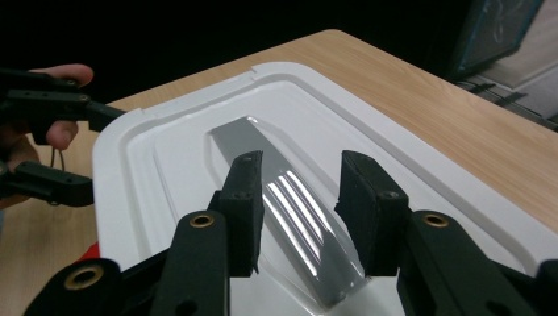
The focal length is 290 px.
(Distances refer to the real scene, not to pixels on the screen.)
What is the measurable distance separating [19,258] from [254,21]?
105.1cm

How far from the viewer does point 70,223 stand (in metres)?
0.31

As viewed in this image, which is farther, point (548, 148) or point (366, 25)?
point (366, 25)

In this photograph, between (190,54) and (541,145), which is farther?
(190,54)

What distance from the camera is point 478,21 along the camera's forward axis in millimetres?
1256

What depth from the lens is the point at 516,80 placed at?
1498 mm

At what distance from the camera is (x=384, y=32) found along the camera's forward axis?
134.2 cm

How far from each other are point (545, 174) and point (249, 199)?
366 millimetres

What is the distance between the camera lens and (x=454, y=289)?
49mm

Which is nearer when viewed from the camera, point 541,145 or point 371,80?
point 541,145

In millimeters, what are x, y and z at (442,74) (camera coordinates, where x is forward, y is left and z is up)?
(1324, -768, 388)

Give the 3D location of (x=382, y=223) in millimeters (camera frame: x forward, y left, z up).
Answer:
(71, -26, -16)

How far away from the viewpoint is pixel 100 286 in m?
0.05

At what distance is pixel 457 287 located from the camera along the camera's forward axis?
4.9cm

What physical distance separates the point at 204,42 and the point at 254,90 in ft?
2.99

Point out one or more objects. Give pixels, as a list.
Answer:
- handle [290,198]

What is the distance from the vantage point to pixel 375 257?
0.242ft

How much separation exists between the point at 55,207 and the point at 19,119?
0.541 ft
